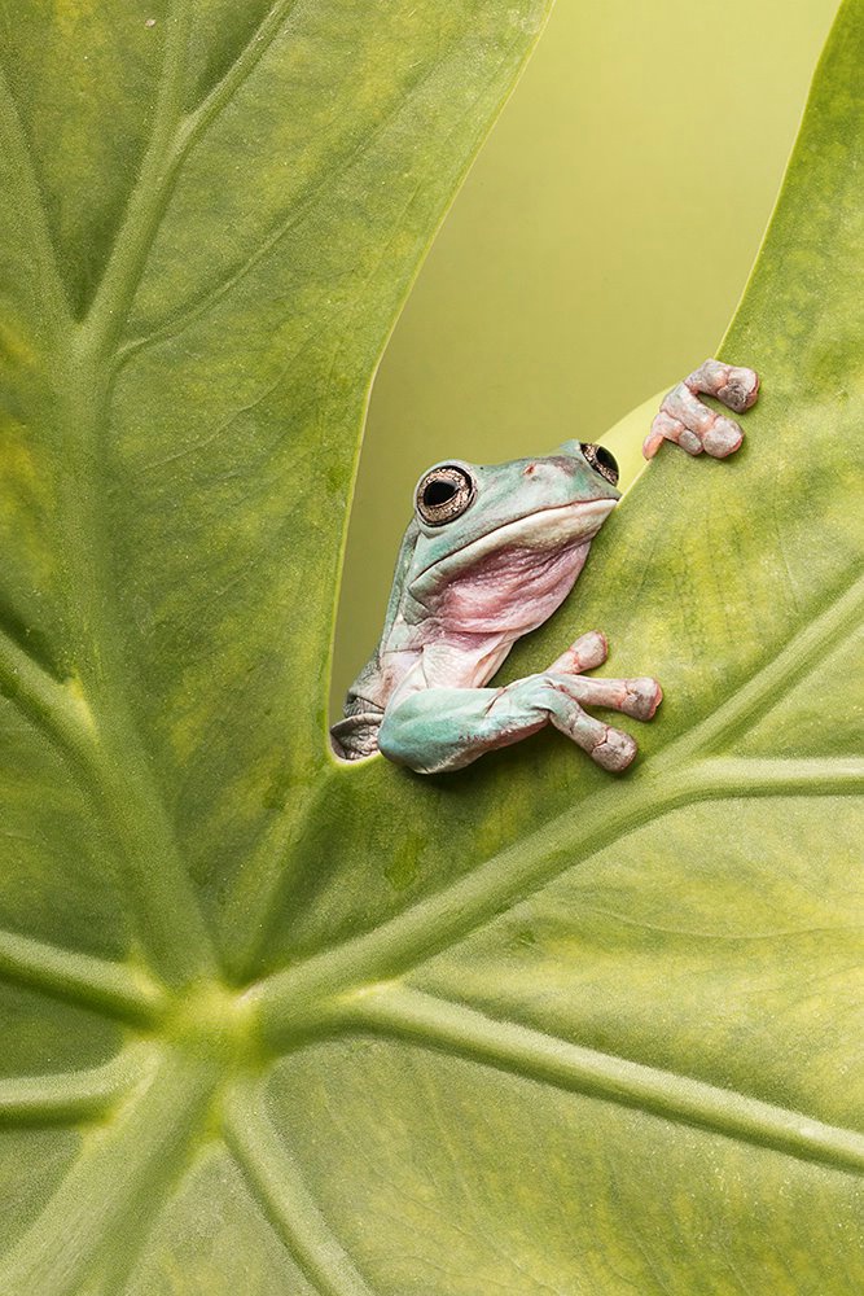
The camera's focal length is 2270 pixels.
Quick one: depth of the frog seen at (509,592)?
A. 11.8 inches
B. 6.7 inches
A. 11.8 inches
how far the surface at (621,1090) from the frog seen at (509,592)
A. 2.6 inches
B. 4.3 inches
A. 2.6 inches
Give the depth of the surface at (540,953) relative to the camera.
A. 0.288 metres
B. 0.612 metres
A. 0.288 metres
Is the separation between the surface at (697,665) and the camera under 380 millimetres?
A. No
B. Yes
B. Yes
